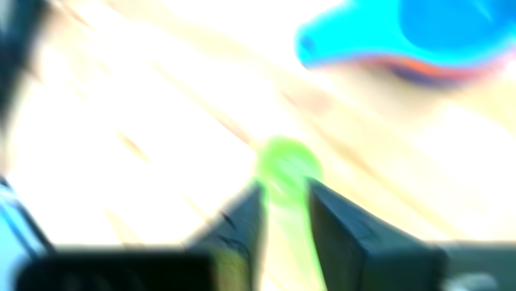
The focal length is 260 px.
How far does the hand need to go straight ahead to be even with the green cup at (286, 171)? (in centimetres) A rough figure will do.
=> 13 cm
